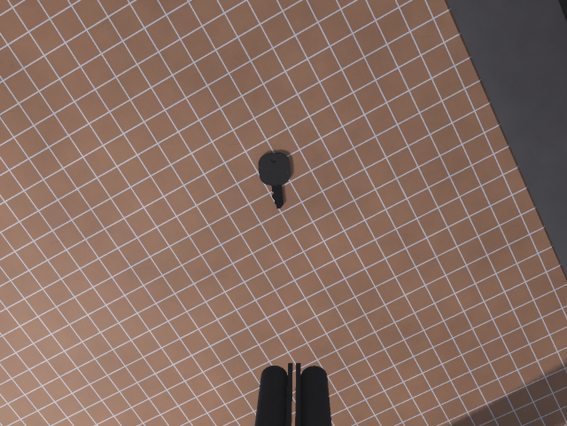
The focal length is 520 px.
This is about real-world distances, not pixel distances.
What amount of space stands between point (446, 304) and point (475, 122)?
0.149 m

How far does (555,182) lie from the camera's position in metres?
1.005

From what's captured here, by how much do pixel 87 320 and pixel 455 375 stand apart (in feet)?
1.023

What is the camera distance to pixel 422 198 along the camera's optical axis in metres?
0.397

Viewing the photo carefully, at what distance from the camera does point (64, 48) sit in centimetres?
37.9

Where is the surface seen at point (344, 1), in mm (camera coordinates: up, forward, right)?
(147, 361, 42)

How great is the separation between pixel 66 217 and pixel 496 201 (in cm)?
33.2

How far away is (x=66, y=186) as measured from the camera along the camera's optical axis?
407 millimetres

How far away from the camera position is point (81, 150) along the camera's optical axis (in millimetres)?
399

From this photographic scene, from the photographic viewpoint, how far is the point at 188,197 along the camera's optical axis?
405 mm

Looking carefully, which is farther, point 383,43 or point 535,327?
point 535,327

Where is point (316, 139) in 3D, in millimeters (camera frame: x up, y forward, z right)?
(54, 388, 25)

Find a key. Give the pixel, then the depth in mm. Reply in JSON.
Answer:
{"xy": [275, 174], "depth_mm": 394}

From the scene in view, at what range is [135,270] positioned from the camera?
0.424m

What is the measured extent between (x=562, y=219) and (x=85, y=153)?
947 mm

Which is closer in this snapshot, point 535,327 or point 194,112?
point 194,112

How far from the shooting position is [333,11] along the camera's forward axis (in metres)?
0.363
